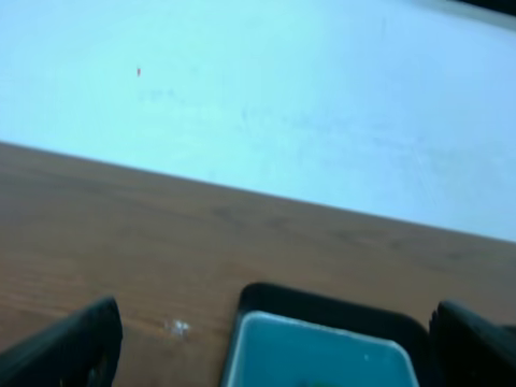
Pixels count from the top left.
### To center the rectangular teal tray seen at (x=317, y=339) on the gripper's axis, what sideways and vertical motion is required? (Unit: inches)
In the gripper frame, pointing the fingers straight at the rectangular teal tray seen at (x=317, y=339) calls for a shift of 1.6in to the right and 8.0in down.

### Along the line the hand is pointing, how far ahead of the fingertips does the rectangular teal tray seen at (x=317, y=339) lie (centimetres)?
17.0cm more.

